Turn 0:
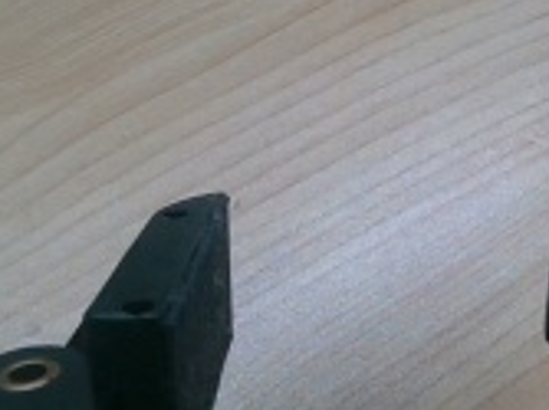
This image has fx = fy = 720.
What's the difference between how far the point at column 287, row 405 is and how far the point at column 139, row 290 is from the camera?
Approximately 2.4 inches.
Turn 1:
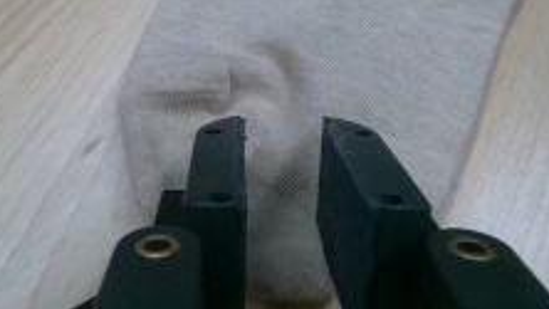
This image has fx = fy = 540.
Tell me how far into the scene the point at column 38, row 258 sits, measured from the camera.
Roughly 4.1 inches from the viewpoint.
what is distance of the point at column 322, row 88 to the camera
Maybe 4.3 inches.
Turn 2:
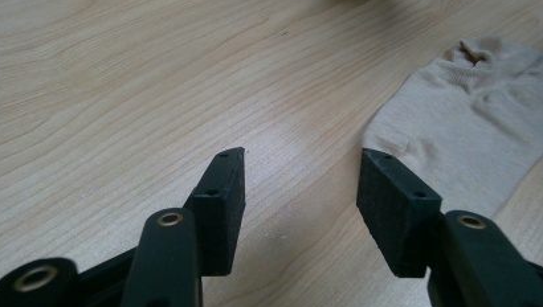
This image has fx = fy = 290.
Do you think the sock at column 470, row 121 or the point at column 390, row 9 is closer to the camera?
The sock at column 470, row 121, I think.
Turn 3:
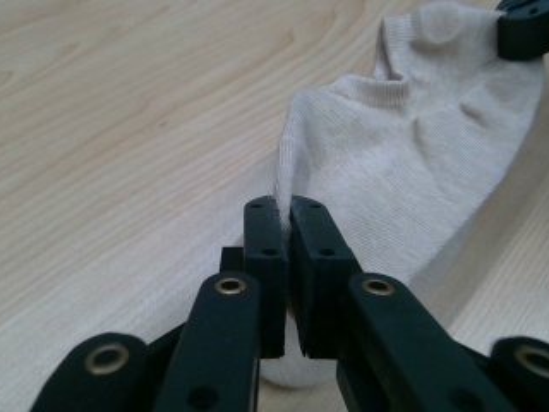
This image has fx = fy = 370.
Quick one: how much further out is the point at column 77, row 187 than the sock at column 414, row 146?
1.6 inches.
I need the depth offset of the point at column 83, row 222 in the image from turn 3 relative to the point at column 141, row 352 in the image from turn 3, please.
The point at column 83, row 222 in the image from turn 3 is farther by 4.8 inches.
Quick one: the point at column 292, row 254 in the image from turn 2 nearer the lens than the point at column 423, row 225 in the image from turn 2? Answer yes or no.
no
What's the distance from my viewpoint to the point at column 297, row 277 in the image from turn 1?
About 3.7 inches from the camera.
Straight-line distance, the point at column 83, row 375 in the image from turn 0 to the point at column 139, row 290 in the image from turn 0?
About 0.5 inches.
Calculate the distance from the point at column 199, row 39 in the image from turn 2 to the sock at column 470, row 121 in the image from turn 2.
It comes to 7.2 inches.
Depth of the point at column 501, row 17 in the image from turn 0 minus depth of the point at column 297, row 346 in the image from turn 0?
The point at column 501, row 17 in the image from turn 0 sits 2.2 inches further back.
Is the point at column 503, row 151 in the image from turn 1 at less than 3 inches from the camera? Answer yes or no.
no
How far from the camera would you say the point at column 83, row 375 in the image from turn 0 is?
Estimated at 2.7 inches.
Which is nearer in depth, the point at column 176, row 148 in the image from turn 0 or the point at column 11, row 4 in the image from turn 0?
It looks like the point at column 176, row 148 in the image from turn 0 is nearer.
